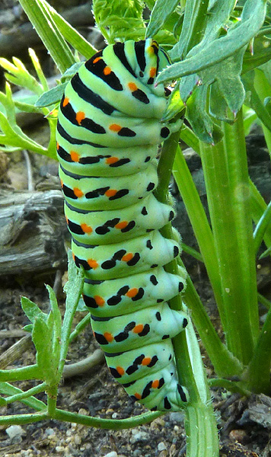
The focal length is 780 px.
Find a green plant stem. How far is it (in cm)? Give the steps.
Pixel: (232, 238)
Opposite edges: (225, 126), (243, 363)
Apparent span = sqrt((243 - 225)**2 + (363 - 126)**2) = 238 px
Actual span ~ 3.5 cm
Distance from the camera = focal length * actual span / apparent span = 780 * 3.5 / 238 = 11.5 cm
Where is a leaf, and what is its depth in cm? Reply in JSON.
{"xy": [44, 349], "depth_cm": 8.6}
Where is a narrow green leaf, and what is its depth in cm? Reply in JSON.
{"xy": [199, 115], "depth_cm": 8.2}
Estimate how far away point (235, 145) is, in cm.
11.4
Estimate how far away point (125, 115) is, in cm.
9.3
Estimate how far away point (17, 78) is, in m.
0.14
